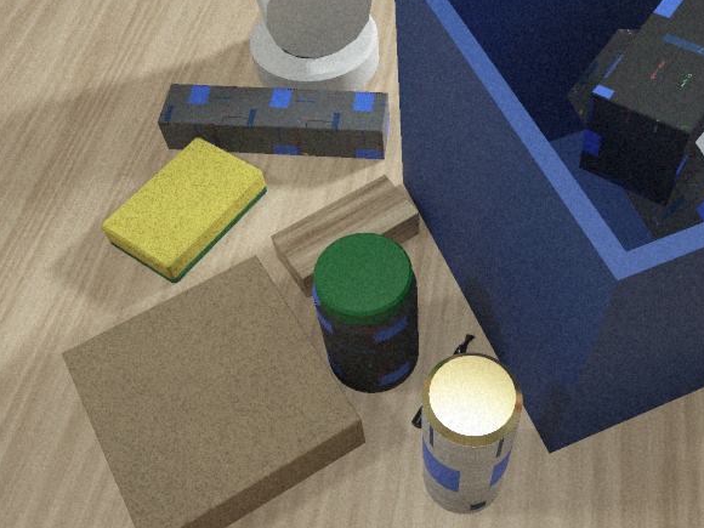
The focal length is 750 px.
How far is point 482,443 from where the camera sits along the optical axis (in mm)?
375

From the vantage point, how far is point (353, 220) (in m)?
0.588

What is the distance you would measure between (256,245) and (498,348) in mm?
215

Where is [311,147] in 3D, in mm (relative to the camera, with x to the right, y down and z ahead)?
(-35, -101, 657)

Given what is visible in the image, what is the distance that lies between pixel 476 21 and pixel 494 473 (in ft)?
0.984

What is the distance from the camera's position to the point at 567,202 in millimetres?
344

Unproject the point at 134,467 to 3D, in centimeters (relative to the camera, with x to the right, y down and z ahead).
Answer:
(-13.6, 12.8, 47.8)

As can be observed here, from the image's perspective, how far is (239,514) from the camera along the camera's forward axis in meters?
0.489

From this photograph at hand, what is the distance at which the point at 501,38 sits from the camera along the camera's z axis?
53.2cm

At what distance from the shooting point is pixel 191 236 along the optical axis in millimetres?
596

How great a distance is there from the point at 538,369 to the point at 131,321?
0.282 meters

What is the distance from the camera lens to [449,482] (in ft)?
1.420

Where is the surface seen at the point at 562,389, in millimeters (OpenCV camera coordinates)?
(123, 73, 431)

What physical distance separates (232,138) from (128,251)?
0.133 metres

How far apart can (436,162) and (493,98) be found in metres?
0.141

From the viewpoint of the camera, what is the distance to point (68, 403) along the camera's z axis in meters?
0.554

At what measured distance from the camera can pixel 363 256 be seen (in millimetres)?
465
